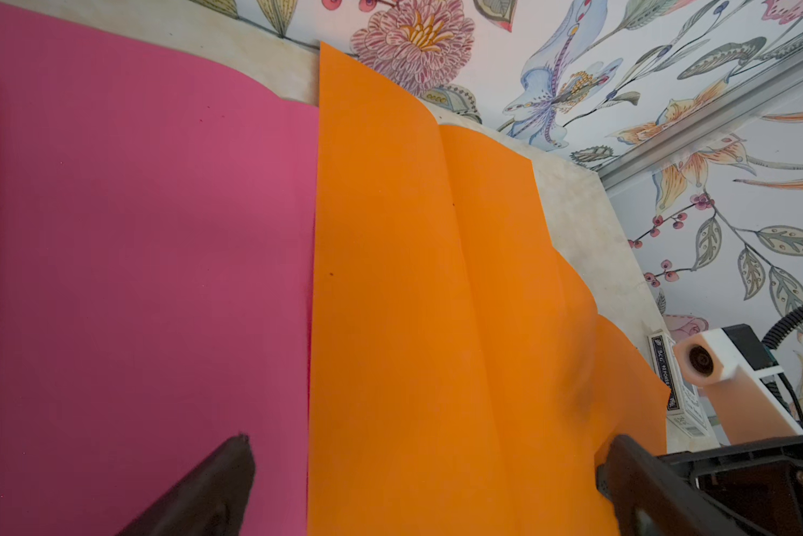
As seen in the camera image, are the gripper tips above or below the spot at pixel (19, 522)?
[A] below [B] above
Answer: B
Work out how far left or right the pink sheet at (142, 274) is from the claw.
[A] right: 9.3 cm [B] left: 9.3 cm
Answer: B
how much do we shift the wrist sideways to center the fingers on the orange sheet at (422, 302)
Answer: left: 0.4 cm
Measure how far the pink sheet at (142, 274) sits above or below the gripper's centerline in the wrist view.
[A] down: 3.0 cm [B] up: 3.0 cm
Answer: B
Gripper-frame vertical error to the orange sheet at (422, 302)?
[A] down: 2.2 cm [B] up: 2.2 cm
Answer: A
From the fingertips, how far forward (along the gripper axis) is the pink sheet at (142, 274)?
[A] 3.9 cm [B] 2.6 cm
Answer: A
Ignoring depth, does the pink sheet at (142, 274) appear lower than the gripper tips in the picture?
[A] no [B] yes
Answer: A
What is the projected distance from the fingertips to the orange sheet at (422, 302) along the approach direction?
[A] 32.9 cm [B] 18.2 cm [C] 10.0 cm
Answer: C
